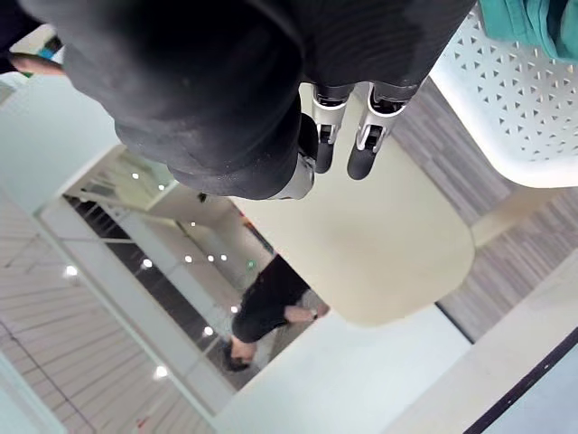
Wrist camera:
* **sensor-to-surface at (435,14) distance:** 6.1 cm
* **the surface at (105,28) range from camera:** 3.7 cm
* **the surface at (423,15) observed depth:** 6.1 cm
